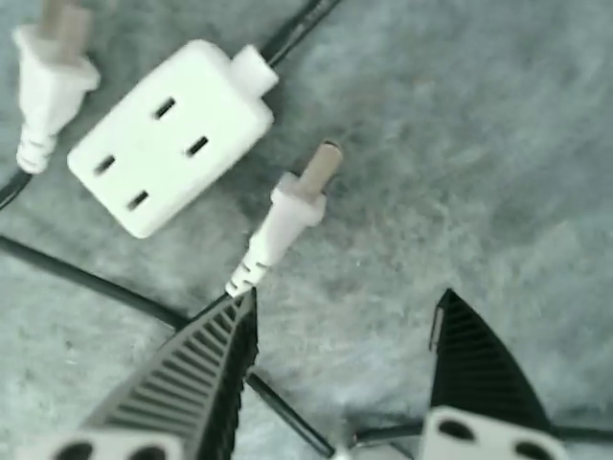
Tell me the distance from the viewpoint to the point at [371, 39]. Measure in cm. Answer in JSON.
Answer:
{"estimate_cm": 11.8}
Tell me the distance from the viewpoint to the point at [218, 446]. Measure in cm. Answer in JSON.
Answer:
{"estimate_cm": 8.4}
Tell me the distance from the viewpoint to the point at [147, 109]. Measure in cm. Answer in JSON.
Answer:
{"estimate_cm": 11.5}
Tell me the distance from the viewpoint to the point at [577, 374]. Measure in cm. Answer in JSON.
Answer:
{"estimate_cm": 14.7}
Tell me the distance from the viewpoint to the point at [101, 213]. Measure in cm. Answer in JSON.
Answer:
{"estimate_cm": 14.7}
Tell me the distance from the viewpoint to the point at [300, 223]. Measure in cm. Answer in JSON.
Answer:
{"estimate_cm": 12.5}
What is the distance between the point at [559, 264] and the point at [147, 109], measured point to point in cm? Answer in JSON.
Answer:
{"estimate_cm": 12.9}
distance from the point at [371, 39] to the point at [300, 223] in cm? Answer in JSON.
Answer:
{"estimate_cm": 5.4}
